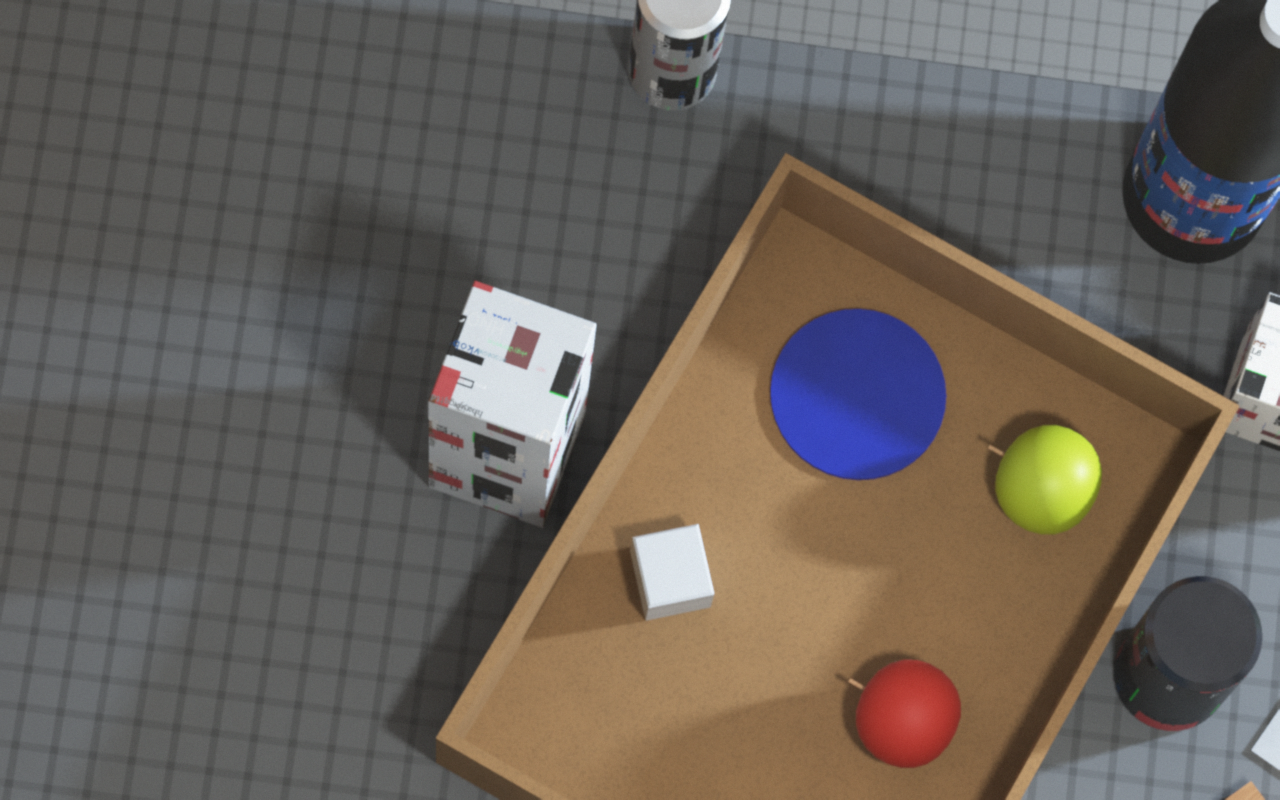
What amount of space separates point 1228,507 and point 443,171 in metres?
0.51

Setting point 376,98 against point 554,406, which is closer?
point 554,406

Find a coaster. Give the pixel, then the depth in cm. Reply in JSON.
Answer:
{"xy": [858, 394], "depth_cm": 256.6}

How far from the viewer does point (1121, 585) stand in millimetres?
2545

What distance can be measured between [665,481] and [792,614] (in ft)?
0.35

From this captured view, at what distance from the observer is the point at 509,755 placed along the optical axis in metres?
2.50

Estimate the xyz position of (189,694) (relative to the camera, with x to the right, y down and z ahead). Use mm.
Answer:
(-259, 170, 2508)

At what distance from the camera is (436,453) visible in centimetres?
246.4

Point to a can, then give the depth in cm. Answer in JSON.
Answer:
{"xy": [676, 50], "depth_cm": 250.9}

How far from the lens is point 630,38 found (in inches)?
103.40

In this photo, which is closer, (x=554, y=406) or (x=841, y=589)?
(x=554, y=406)

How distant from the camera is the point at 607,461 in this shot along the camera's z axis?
8.132ft

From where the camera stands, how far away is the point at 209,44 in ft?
8.57

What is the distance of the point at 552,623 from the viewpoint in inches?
99.45

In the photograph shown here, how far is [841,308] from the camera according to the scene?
258.4 centimetres

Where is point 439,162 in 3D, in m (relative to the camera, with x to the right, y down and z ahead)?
(-0.120, -0.142, 2.600)

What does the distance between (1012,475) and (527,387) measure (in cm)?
31.4

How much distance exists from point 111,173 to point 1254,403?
27.03 inches
